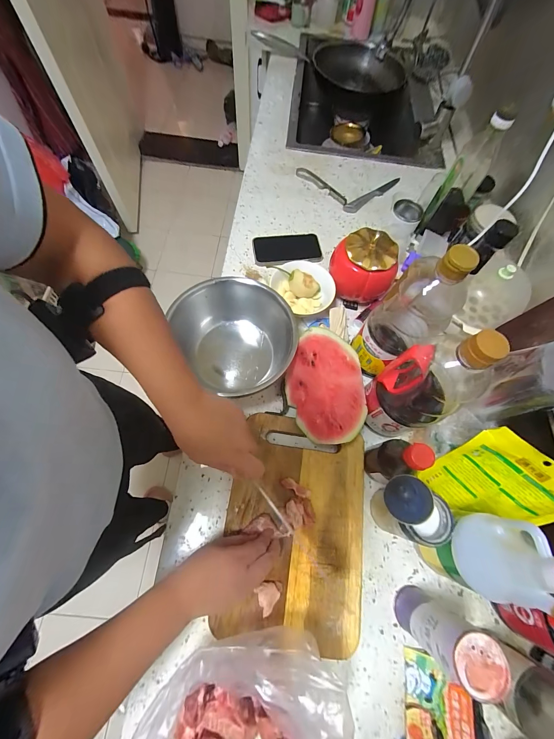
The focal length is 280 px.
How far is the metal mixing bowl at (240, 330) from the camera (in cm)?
49.1
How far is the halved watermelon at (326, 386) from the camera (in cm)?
44.9
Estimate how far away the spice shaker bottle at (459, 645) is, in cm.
33.8
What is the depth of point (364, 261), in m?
0.50
